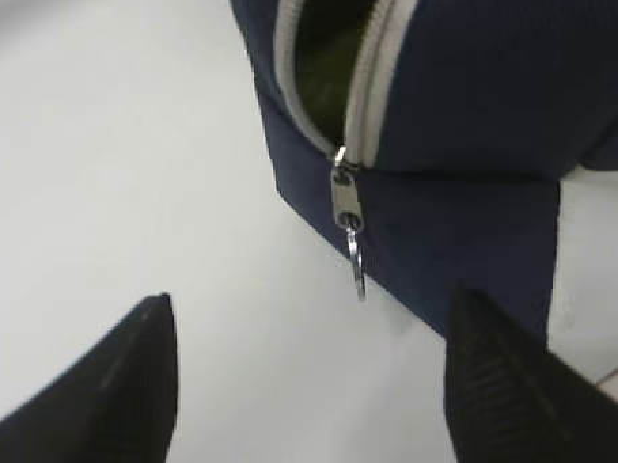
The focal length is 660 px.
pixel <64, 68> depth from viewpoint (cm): 39.8
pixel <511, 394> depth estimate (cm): 8.8
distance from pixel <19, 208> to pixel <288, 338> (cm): 16.0
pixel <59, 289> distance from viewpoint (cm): 29.3
